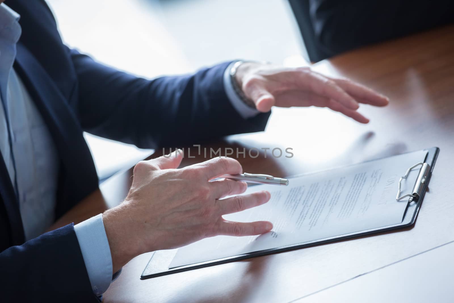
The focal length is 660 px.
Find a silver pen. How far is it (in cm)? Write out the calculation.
Pixel: (256, 178)
Opposite edges: (220, 176), (287, 181)
Size in the image = √((287 − 220)² + (181 − 176)²) = 67 px
Actual size ≈ 7.0 cm
Distance from the camera = focal length × actual size ÷ size in the image = 660 × 7.0 ÷ 67 = 69.0 cm
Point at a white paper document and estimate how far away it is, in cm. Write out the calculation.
Pixel: (317, 208)
Opposite edges: (169, 266), (417, 174)
Size in the image = √((417 − 169)² + (266 − 174)²) = 265 px
Actual size ≈ 26.3 cm
Distance from the camera = focal length × actual size ÷ size in the image = 660 × 26.3 ÷ 265 = 65.5 cm
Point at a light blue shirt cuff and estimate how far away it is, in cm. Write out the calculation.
Pixel: (96, 252)
Opposite edges: (89, 219), (103, 292)
Size in the image = √((103 − 89)² + (292 − 219)²) = 74 px
Actual size ≈ 7.1 cm
Distance from the camera = focal length × actual size ÷ size in the image = 660 × 7.1 ÷ 74 = 63.3 cm
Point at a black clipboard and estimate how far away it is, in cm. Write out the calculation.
Pixel: (408, 220)
Opposite edges: (142, 279), (426, 188)
Size in the image = √((426 − 142)² + (279 − 188)²) = 298 px
Actual size ≈ 28.3 cm
Distance from the camera = focal length × actual size ÷ size in the image = 660 × 28.3 ÷ 298 = 62.7 cm
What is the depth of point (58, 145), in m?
0.881
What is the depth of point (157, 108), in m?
0.966
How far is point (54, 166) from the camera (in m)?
0.912
